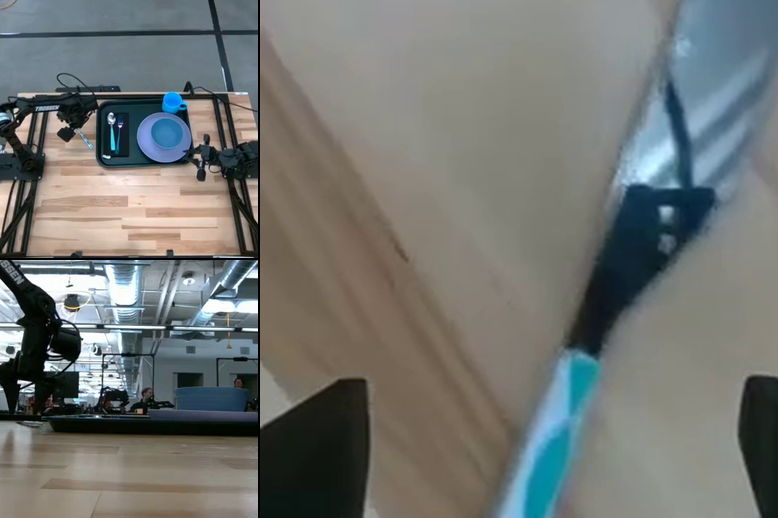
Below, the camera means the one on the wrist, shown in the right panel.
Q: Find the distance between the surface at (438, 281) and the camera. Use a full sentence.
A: Seen from the camera, the surface at (438, 281) lies at a depth of 13.1 cm.
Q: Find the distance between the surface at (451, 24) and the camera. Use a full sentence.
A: Seen from the camera, the surface at (451, 24) lies at a depth of 12.3 cm.
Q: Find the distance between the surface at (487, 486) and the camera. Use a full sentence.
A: Seen from the camera, the surface at (487, 486) lies at a depth of 13.8 cm.
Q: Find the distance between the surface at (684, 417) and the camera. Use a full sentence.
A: Seen from the camera, the surface at (684, 417) lies at a depth of 13.5 cm.
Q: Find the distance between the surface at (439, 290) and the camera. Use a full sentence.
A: Seen from the camera, the surface at (439, 290) lies at a depth of 13.1 cm.
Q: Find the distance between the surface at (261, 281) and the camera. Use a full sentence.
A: Seen from the camera, the surface at (261, 281) lies at a depth of 13.1 cm.
